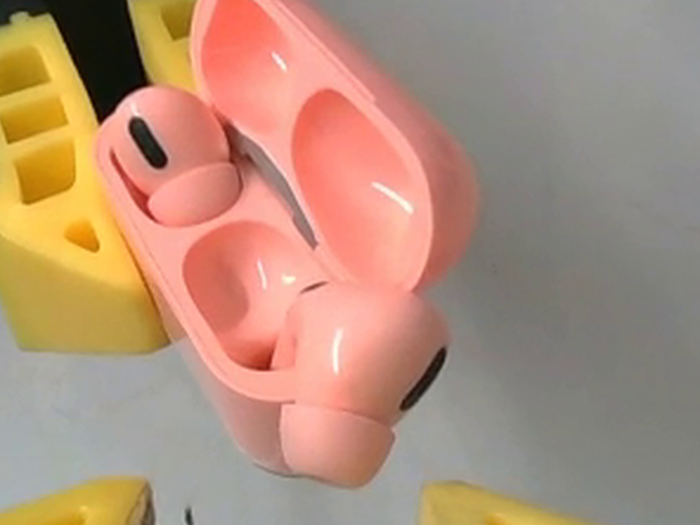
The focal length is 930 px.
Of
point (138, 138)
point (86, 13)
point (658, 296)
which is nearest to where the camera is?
point (138, 138)

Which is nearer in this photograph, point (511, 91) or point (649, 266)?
point (649, 266)

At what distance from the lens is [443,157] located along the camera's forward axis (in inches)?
4.03

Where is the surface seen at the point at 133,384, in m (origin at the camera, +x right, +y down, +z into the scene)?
(-0.094, 0.052, 0.399)

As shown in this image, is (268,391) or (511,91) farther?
(511,91)

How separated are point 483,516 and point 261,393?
0.105 ft

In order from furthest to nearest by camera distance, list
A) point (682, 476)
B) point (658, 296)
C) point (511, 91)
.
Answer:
point (511, 91), point (658, 296), point (682, 476)

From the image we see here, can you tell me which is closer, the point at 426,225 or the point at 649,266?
the point at 426,225

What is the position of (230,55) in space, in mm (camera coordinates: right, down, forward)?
(-17, -30, 132)

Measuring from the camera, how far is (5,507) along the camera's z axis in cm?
36.9

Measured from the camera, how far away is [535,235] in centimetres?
42.0

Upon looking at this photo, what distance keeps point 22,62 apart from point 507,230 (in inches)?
11.72

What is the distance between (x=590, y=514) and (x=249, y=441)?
24.4 centimetres

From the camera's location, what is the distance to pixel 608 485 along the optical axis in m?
0.339

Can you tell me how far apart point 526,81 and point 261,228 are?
1.295 ft

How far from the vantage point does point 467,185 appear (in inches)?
4.08

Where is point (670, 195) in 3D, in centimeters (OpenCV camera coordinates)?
(14.1, -3.1, 42.3)

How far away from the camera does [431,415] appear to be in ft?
1.207

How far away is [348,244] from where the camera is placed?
0.112m

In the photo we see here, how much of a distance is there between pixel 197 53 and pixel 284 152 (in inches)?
1.04

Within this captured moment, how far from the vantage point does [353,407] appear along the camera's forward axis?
101 mm

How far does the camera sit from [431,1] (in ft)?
1.819

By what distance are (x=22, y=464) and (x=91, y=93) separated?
0.240 m
